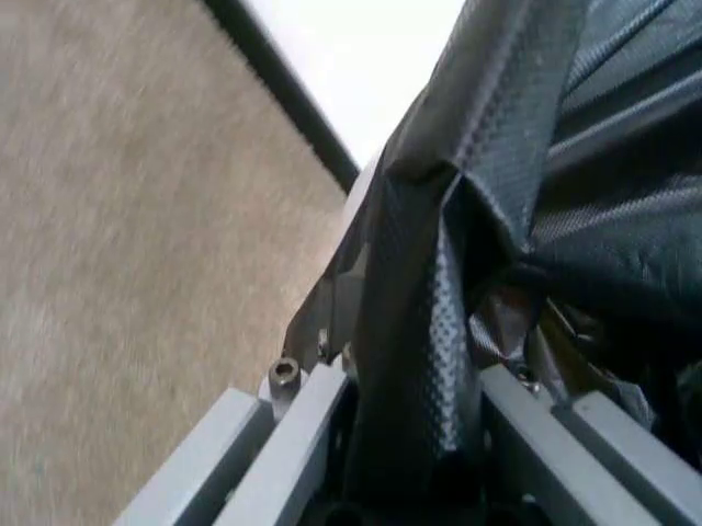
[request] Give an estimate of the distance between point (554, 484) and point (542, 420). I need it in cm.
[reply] 1.2 cm.
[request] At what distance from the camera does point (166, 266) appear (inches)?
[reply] 15.3 in.
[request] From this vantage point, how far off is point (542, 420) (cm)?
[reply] 7.3 cm.
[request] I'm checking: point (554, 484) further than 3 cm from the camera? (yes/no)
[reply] Yes.
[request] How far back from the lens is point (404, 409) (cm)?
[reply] 6.9 cm.
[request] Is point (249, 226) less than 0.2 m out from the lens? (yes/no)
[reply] No.
